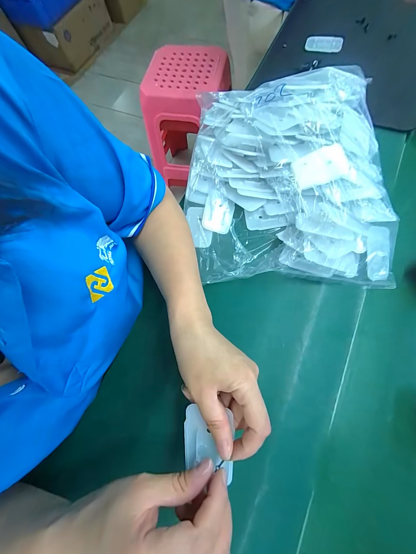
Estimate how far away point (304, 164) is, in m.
0.275
